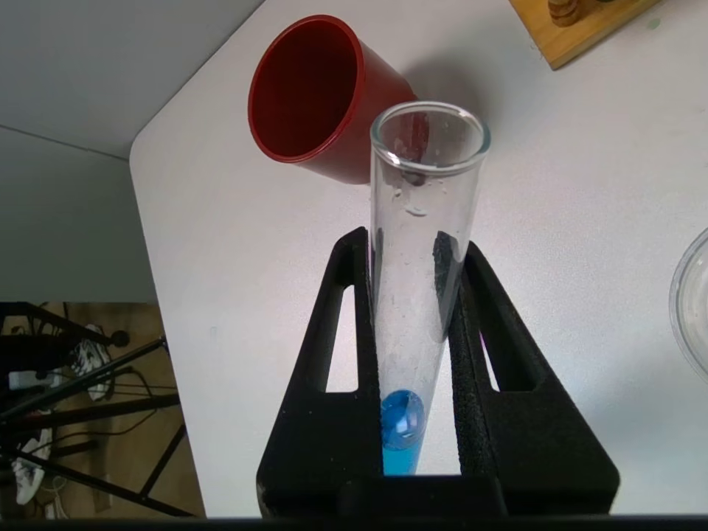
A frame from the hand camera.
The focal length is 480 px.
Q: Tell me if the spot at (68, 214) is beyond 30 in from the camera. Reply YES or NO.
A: NO
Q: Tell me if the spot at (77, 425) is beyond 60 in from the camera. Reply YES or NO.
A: YES
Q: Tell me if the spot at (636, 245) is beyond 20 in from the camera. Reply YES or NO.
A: NO
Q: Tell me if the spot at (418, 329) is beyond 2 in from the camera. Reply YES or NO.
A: YES
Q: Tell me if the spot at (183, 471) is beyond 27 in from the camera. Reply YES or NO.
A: YES
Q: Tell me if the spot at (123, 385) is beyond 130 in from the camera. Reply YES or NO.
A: NO
